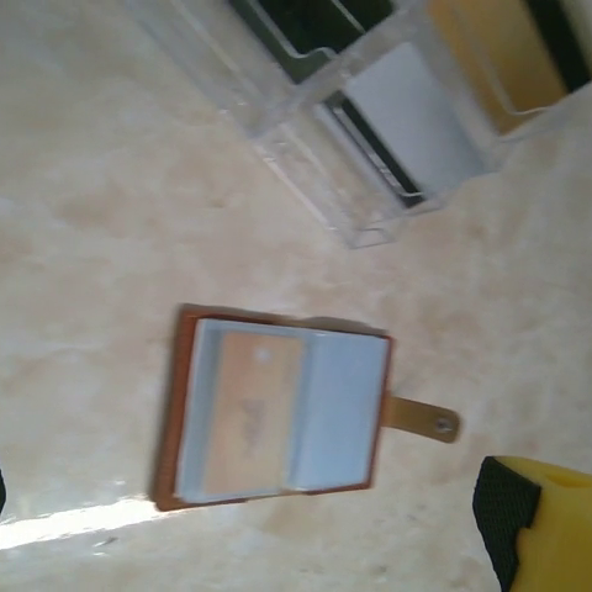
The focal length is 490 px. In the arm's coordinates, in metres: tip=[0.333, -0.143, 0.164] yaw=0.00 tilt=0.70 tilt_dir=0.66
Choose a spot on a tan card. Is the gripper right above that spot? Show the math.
Tan card: at (258, 379)
Spot straight below the gripper: (54, 361)
Gap right in the picture ≈ 0.104 m
Gap up in the picture ≈ -0.018 m
Picture right, in the arm's axes = (cos(yaw), sin(yaw)) = (cos(0.00), sin(0.00)) = (1.000, 0.000)
Picture up, in the arm's axes = (-sin(yaw), cos(yaw)) = (0.000, 1.000)
Move = gap right * picture right + gap up * picture up = 0.104 * (1.000, 0.000) + (-0.018) * (0.000, 1.000) = (0.104, -0.018) m
Target = tip + move = (0.333, -0.143) + (0.104, -0.018) = (0.437, -0.161) m
Length of the move = sqrt(0.104^2 + (-0.018)^2) = 0.106 m
Lined up (within 0.02 m)? 0.106 >= 0.02, so no
